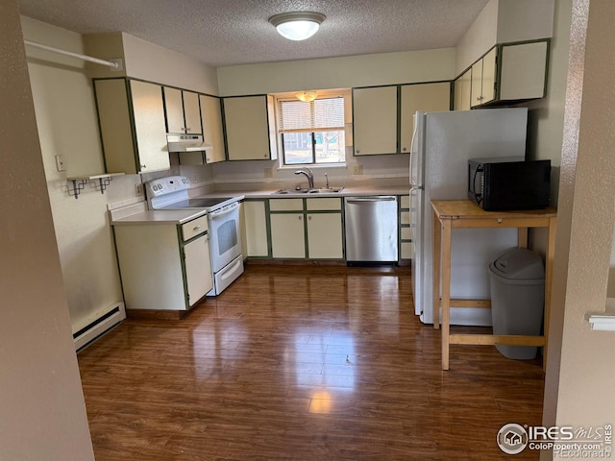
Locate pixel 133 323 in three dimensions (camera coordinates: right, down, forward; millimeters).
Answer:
(-1497, 796, 3615)

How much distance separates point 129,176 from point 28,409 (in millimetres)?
3105

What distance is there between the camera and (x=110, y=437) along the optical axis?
2174 millimetres

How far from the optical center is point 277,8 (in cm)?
293

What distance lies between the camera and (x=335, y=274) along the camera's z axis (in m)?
4.66

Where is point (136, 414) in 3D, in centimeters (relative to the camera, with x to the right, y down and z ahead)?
(-95, 103, 235)

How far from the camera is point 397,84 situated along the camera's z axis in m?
4.68

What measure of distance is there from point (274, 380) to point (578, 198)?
2033 mm

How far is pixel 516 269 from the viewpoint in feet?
8.63

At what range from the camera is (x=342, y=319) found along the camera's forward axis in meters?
3.46

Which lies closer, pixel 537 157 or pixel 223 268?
pixel 537 157

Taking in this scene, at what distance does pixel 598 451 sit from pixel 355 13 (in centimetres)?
303

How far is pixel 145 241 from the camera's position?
353 cm

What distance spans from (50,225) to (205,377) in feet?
6.18

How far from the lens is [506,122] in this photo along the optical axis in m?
2.91

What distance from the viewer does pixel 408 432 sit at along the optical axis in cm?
209

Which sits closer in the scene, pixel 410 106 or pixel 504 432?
pixel 504 432

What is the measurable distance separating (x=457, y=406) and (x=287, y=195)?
306cm

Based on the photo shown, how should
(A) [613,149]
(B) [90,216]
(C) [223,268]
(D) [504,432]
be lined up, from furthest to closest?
(C) [223,268] > (B) [90,216] > (D) [504,432] > (A) [613,149]

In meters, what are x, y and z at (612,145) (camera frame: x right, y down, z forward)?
(0.78, -0.22, 1.07)

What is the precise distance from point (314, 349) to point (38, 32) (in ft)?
9.54

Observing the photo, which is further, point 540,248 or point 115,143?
point 115,143

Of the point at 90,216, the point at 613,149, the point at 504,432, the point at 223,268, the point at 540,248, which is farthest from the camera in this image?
the point at 223,268
